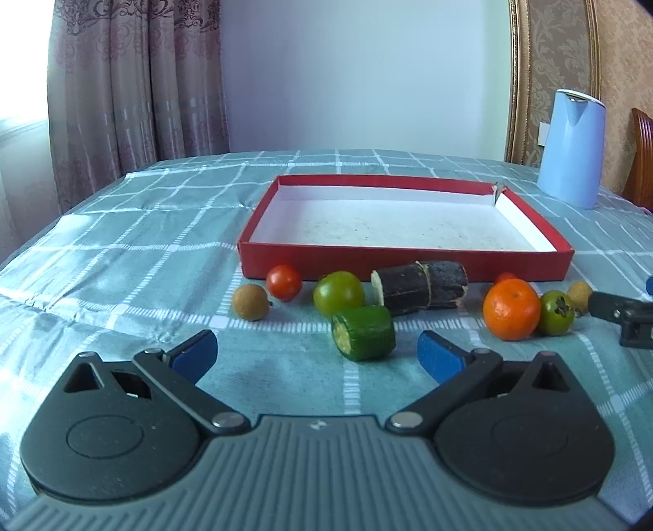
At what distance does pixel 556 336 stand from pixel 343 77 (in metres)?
1.21

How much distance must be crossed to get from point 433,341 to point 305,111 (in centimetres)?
126.8

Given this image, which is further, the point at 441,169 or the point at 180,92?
the point at 180,92

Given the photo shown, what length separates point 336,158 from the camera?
0.63 meters

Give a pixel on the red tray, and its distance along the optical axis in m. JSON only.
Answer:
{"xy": [354, 259], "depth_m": 0.234}

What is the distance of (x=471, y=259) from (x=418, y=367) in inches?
4.33

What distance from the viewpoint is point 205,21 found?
3.290ft

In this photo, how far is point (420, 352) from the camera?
0.13 metres

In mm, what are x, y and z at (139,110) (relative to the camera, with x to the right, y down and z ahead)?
(-588, -490, 785)

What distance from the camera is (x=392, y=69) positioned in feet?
3.31

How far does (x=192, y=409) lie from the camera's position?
0.06m

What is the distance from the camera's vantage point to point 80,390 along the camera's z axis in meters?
0.07

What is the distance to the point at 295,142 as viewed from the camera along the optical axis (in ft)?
4.20

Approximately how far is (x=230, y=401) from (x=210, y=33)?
58.95 inches

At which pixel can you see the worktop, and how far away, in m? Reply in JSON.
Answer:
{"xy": [123, 229], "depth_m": 0.346}

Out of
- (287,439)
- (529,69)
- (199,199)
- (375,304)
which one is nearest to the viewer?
(287,439)

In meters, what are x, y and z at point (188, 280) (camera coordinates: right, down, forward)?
(-0.113, 0.018, 0.248)

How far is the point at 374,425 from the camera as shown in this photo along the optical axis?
0.06 meters

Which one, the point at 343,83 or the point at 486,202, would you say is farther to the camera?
the point at 343,83
